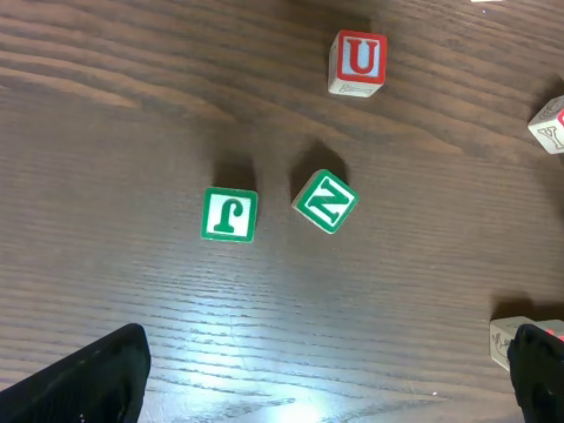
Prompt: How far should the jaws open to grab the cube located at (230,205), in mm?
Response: About 29 millimetres

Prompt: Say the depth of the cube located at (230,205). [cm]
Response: About 22.0 centimetres

